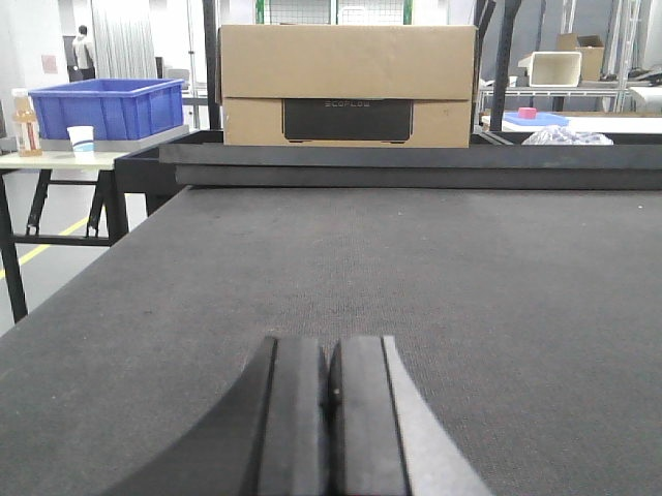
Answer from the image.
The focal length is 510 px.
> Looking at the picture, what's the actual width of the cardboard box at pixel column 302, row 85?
8.2 inches
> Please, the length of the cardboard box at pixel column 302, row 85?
17.7 inches
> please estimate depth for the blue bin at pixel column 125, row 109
56.1 inches
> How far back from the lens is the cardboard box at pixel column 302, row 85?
35.9 inches
